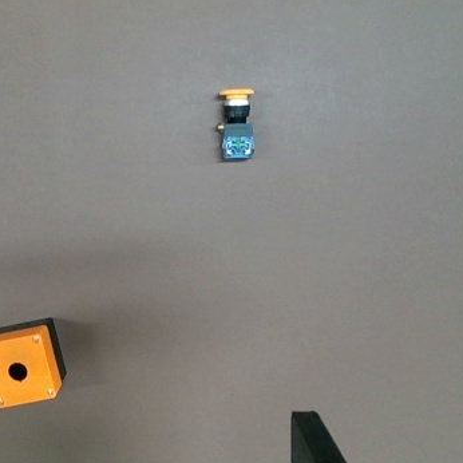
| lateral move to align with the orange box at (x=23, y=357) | 15.3 centimeters left |
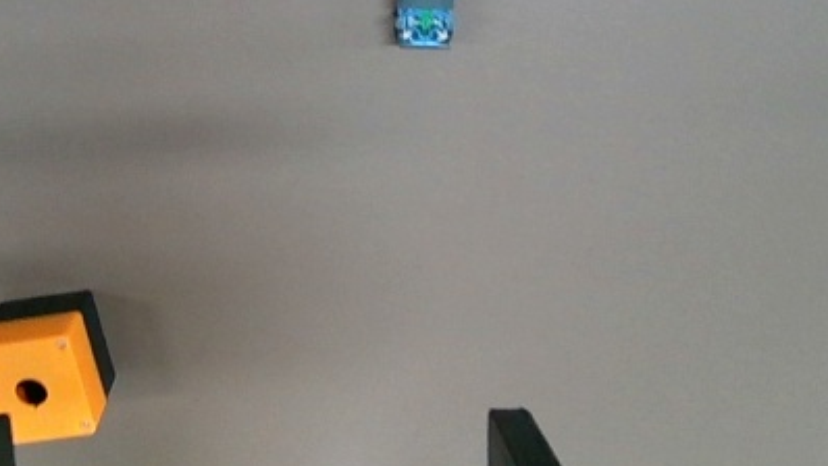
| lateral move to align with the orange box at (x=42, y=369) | 15.9 centimeters left |
